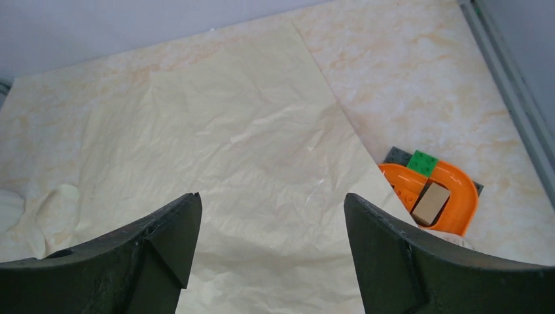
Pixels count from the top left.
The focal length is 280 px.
gap fingertips the green brick:
313 mm
